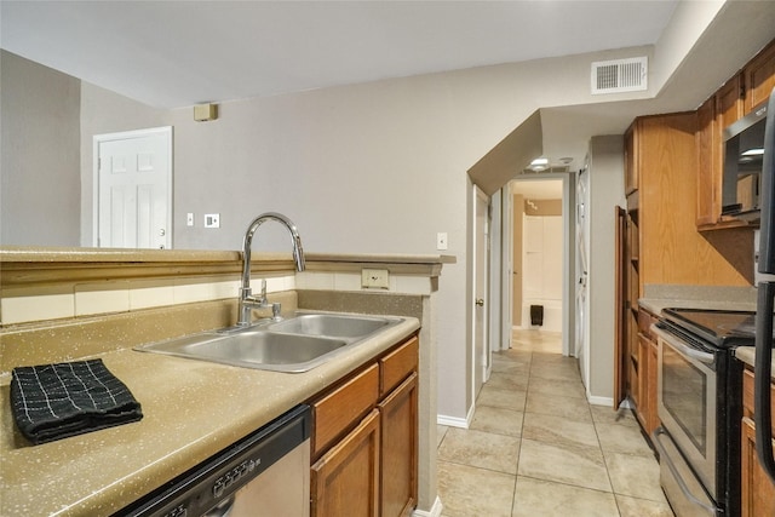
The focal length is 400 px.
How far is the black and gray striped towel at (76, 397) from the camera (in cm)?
63.7
